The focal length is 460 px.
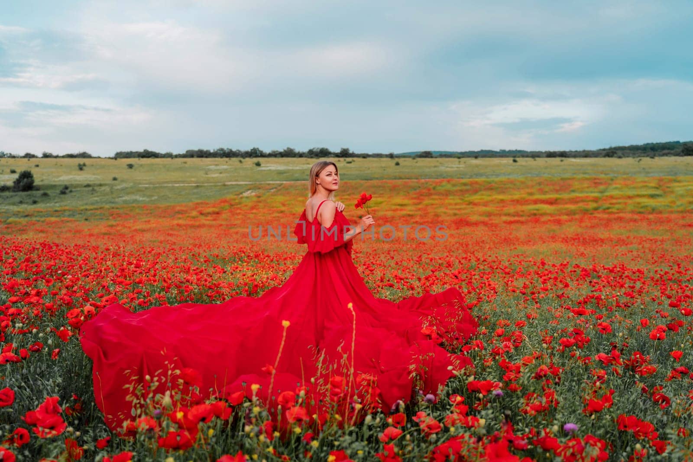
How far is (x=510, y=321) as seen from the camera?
5.39 metres

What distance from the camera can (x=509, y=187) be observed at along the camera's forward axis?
35875mm

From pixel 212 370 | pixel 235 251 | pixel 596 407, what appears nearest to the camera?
pixel 596 407

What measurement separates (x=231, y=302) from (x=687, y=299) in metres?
5.13

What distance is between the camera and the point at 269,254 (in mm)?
10914

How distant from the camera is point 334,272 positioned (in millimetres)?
5043

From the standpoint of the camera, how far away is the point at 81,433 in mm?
2924

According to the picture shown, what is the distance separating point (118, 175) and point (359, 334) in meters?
46.7

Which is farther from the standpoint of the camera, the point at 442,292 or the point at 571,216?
the point at 571,216

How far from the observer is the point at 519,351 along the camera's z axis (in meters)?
4.25

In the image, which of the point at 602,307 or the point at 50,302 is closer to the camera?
the point at 50,302

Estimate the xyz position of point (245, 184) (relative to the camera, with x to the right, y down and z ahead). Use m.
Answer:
(-8.11, -3.73, 37.38)

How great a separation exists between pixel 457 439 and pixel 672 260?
1182 centimetres

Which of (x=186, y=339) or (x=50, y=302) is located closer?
(x=186, y=339)

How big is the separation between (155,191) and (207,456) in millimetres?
35836

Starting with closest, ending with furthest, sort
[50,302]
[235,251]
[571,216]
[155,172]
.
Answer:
[50,302], [235,251], [571,216], [155,172]

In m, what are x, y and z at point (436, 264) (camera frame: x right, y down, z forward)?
(1.87, 0.70, 9.68)

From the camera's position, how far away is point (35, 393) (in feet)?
10.4

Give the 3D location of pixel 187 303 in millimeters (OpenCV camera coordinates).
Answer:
(-1751, 798, 5121)

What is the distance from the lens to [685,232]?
17906 mm

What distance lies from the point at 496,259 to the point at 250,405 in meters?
9.23

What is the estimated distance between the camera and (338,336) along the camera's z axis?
167 inches

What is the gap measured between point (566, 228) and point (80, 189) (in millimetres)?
33547
